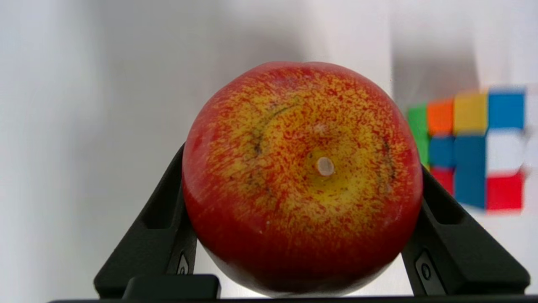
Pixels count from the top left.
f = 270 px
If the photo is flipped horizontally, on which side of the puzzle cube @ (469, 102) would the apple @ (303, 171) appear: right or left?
right
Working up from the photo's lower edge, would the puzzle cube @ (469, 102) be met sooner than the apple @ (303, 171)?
no
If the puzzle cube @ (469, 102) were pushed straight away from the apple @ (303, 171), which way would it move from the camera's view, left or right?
right
